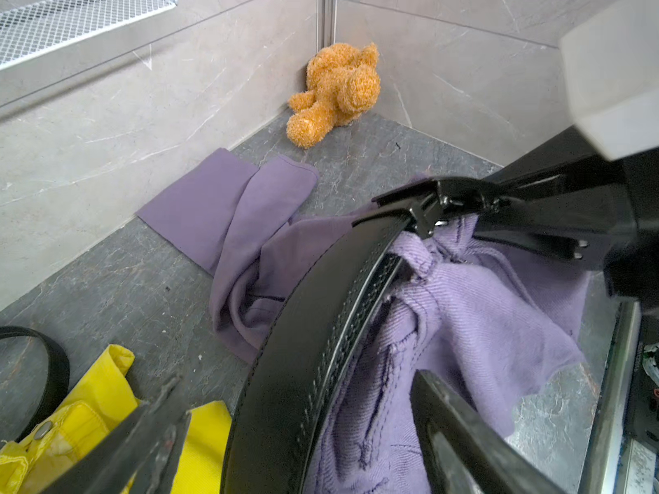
> Relative to where the hand is now, is the yellow cloth located at x=27, y=465 left or right?
left
> After going 100 mm forward, am I still short of the yellow cloth located at x=27, y=465?
no
> wrist view, how much up or down to line the jaws with the yellow cloth located at x=27, y=465 in mm?
201 mm down
